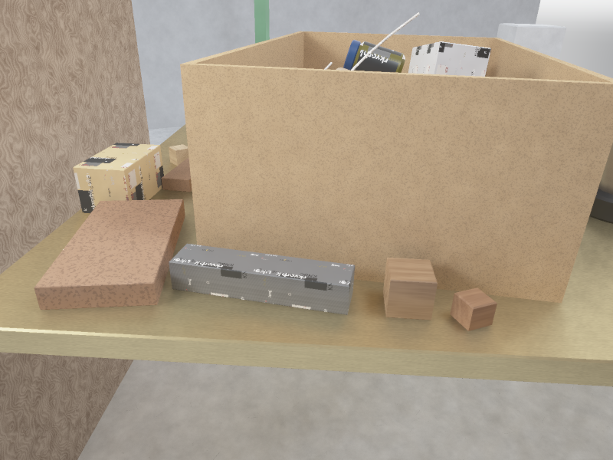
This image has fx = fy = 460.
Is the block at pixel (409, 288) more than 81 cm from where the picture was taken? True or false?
False.

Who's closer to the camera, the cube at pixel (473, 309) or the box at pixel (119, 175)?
The cube.

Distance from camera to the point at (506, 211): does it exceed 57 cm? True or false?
False.

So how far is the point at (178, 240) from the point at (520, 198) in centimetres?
39.9 cm.

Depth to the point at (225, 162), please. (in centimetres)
48.5 cm.

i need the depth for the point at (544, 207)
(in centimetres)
44.5 cm.

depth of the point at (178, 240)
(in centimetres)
59.3 cm.

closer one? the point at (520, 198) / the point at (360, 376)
The point at (520, 198).

